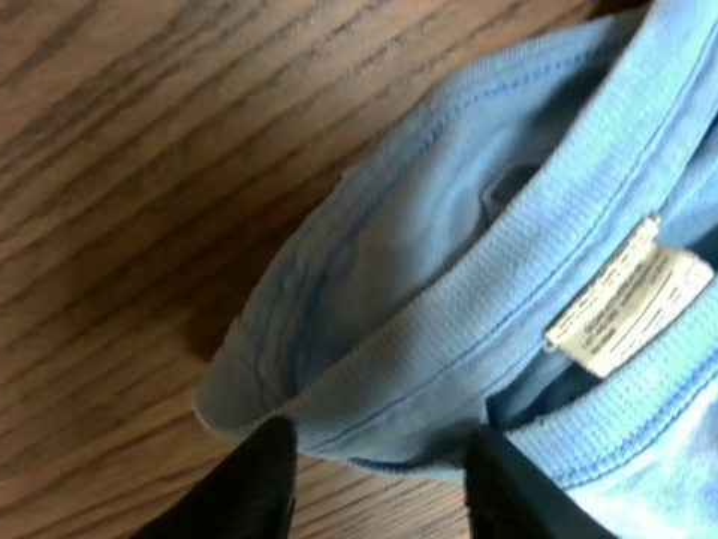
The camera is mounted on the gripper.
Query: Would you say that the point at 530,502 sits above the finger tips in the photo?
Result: no
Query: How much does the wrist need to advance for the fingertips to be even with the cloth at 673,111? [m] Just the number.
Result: 0.025
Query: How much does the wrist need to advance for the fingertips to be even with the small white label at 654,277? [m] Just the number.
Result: 0.012
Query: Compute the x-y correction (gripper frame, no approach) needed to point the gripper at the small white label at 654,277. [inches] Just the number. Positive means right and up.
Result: [+2.1, +1.2]
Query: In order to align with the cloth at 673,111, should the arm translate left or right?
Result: right
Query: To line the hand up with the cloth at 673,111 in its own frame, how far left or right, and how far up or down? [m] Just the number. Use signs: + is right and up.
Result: [+0.056, +0.059]
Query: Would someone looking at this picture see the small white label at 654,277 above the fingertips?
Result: yes
